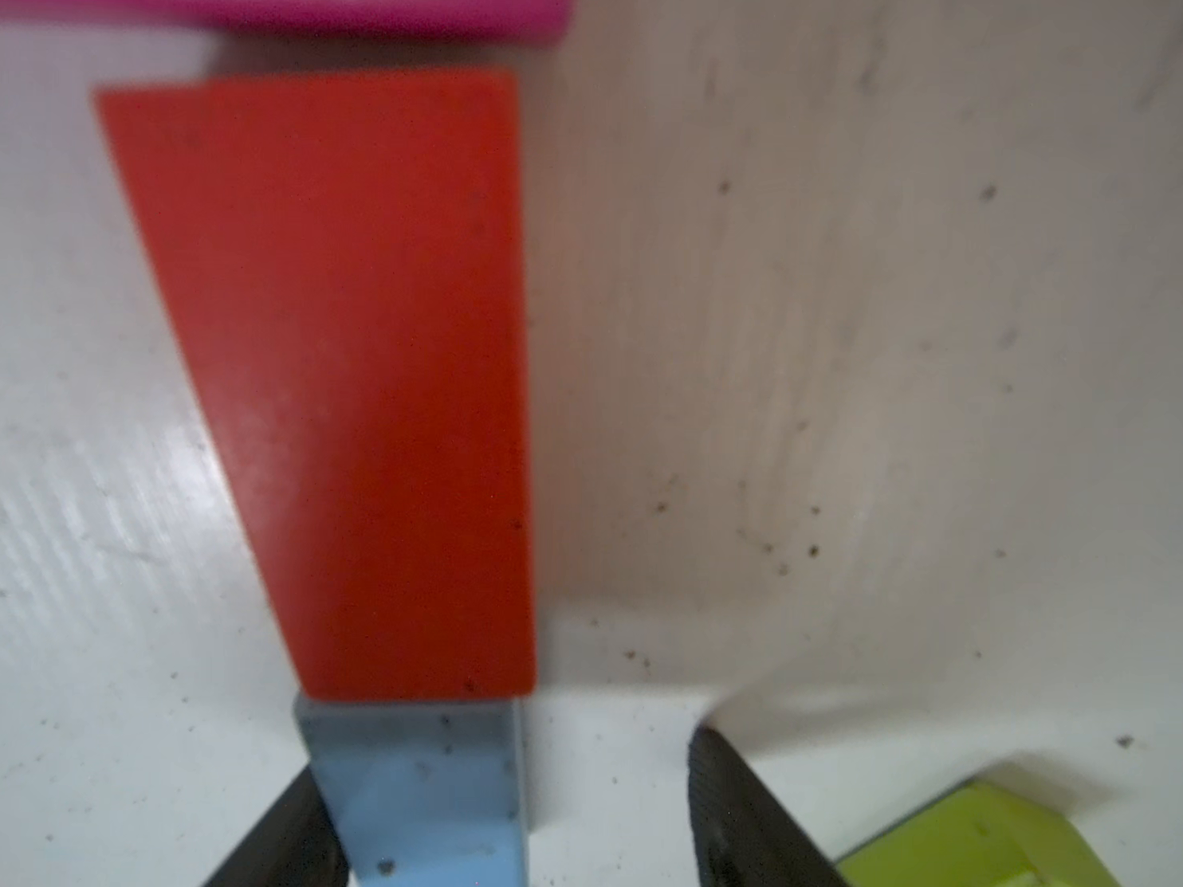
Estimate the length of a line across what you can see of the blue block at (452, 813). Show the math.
True size ≈ 2.8 cm
Endpoints: (330, 815), (522, 812)
Size in the image = √((522 − 330)² + (815 − 812)²) = 192 px
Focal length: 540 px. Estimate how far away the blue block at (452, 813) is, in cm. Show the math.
Distance from the camera = focal length × true size ÷ size in the image = 540 × 2.8 ÷ 192 = 7.9 cm
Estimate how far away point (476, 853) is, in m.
0.084
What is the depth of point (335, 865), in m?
0.086
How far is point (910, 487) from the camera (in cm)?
7.4
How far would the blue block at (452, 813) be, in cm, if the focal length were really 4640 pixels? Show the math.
Distance from the camera = focal length × true size ÷ size in the image = 4640 × 2.8 ÷ 192 = 67.7 cm
